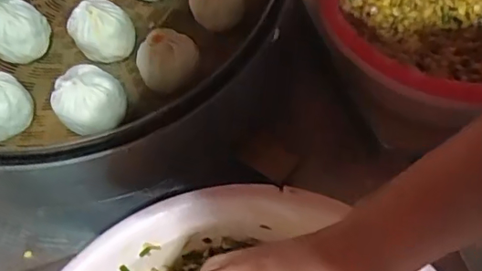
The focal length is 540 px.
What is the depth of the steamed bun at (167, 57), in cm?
54.2
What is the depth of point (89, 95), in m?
0.486
